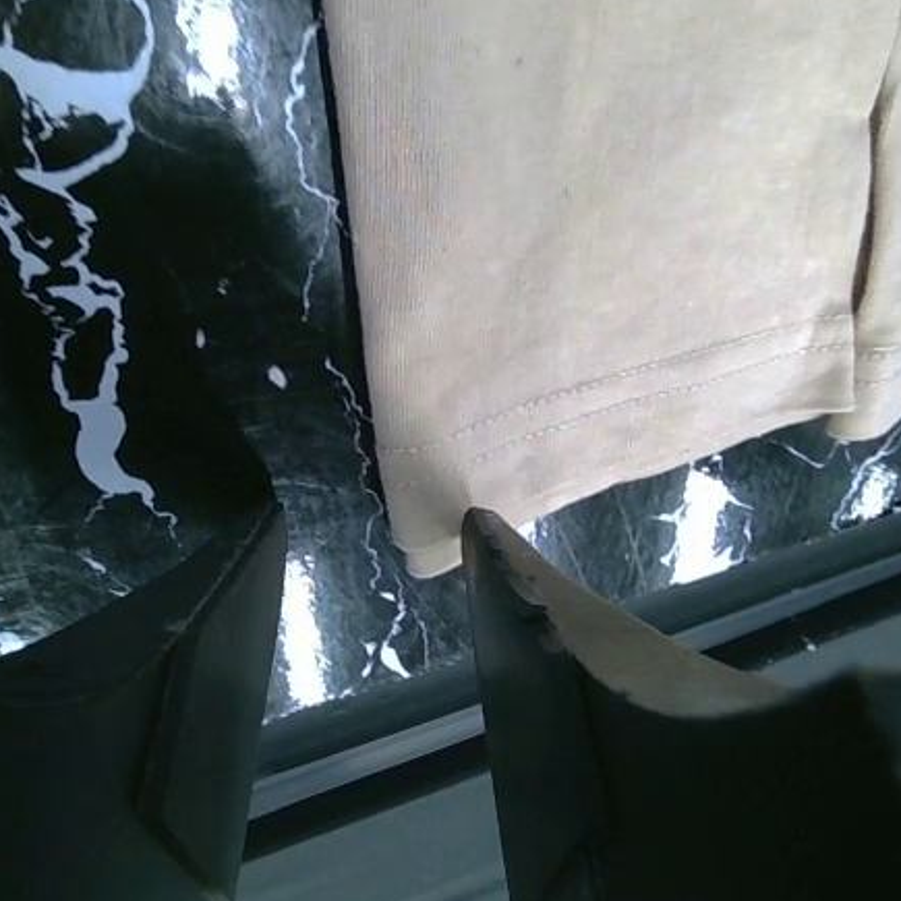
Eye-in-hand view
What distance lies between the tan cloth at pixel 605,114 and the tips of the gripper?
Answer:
8.2 centimetres
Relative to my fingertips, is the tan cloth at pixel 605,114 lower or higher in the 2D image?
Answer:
higher
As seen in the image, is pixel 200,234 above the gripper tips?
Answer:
yes
